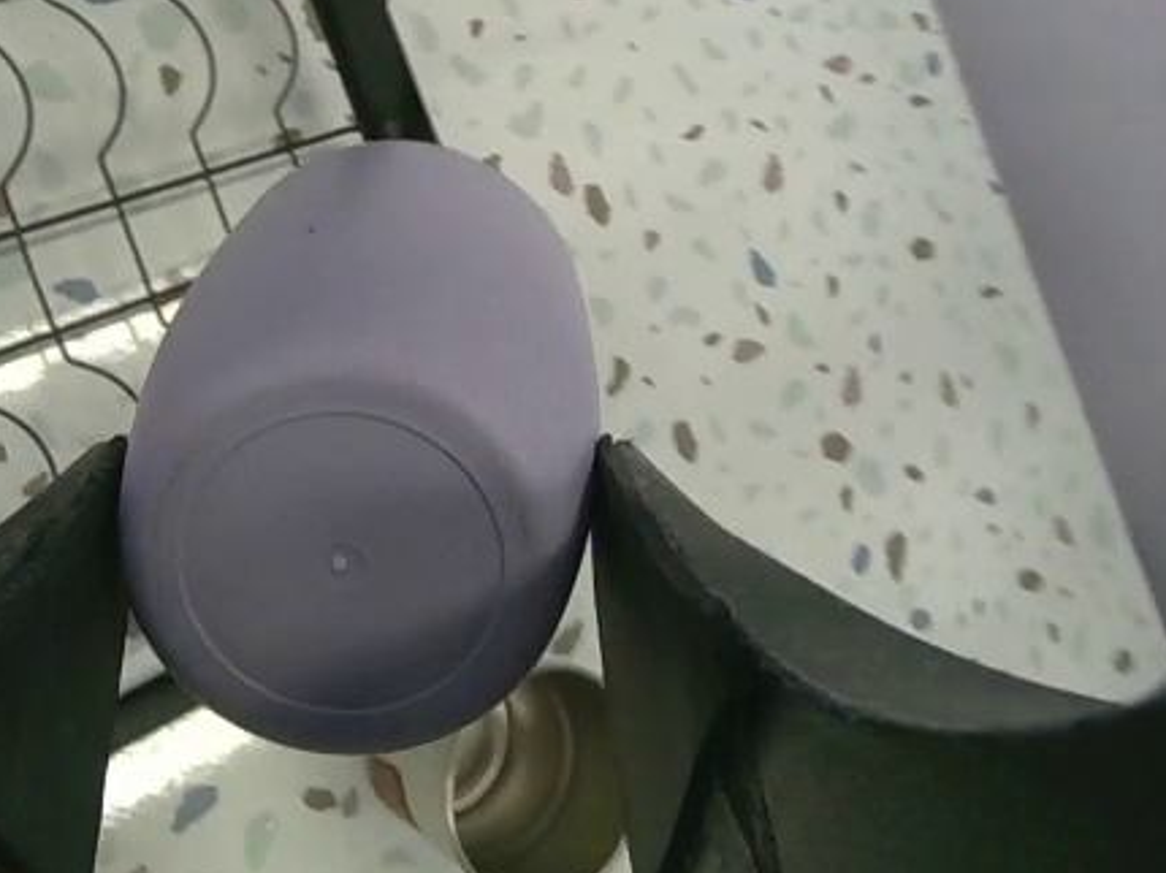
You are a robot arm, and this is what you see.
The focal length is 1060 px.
In this image, is the matte lavender round tumbler narrower than 0.03 metres? Yes or no?
=> no
Determine whether the beige cup at x=516, y=798 or the matte lavender round tumbler is closer to the camera. Reply in plain English.
=> The matte lavender round tumbler is closer.
The matte lavender round tumbler, length end to end? Reply in plain English.
=> 0.079 metres, roughly.
